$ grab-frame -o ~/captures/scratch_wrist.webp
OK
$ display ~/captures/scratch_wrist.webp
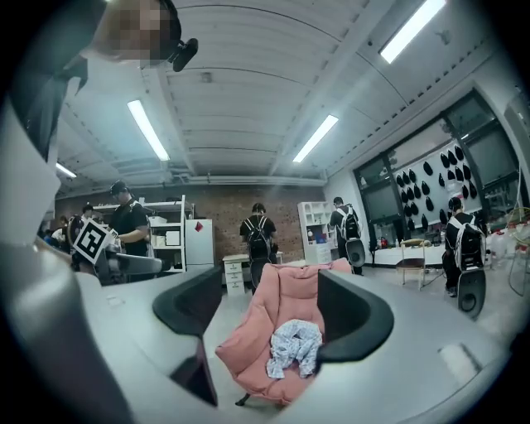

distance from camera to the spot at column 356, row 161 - 2.72 meters
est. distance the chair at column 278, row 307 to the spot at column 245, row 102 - 2.33 meters
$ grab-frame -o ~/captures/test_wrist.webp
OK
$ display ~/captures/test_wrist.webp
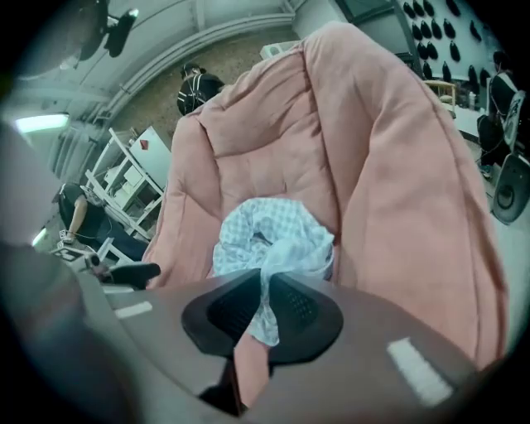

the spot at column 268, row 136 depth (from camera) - 0.30 meters
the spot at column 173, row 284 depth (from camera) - 0.25 meters
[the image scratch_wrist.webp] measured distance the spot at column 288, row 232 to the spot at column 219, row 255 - 1.84 meters
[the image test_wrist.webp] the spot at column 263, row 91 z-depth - 0.24 meters
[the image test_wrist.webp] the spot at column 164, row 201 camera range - 0.34 meters
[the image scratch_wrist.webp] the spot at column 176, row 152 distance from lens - 2.14 meters
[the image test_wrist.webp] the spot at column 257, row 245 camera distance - 0.31 meters
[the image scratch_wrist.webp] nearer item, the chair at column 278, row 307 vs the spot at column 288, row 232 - the chair at column 278, row 307
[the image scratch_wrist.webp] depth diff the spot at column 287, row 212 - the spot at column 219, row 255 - 0.74 meters
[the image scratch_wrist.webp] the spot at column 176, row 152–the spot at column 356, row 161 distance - 4.22 meters
